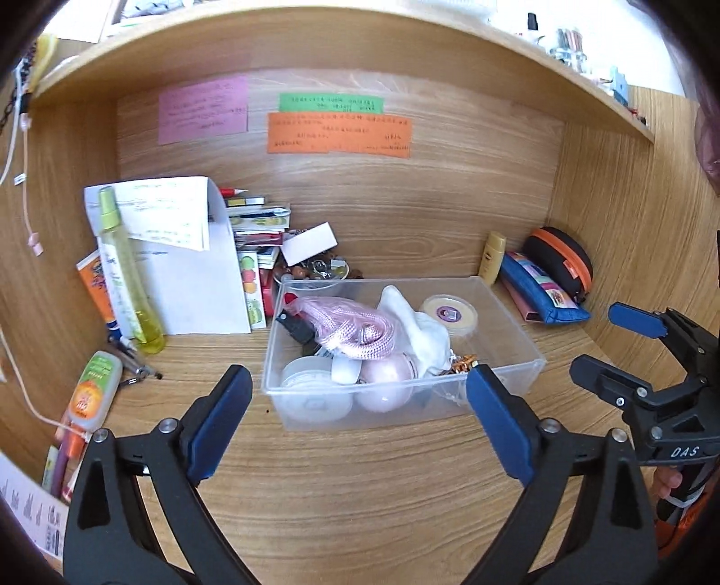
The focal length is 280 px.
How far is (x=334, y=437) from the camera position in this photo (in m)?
0.234

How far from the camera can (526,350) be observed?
247mm

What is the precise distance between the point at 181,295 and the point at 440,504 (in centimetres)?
36.7

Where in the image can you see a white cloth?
(417, 323)

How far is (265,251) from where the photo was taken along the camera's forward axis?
12.96 inches

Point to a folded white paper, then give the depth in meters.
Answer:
[188,269], 0.286 meters

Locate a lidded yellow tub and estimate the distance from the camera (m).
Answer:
(448, 310), 0.301 m

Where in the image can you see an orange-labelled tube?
[95,387]

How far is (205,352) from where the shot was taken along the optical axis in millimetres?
308

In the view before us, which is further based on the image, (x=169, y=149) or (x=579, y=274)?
(x=579, y=274)

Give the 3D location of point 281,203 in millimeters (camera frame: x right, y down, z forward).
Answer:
(-119, -132, 389)

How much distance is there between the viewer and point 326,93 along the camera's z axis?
0.310m

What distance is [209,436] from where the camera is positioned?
0.066m

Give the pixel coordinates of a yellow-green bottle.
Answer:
(122,269)

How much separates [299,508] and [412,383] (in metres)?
0.143

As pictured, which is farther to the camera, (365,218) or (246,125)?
(365,218)

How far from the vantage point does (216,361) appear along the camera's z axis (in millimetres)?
298

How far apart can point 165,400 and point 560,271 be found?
588mm

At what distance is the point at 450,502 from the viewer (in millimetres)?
177

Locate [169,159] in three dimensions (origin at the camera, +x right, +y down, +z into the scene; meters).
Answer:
(-0.290, -0.199, 0.311)

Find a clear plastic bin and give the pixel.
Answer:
(517, 356)

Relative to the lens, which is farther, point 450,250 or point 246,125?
point 450,250

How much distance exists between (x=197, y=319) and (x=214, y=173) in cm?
21.3
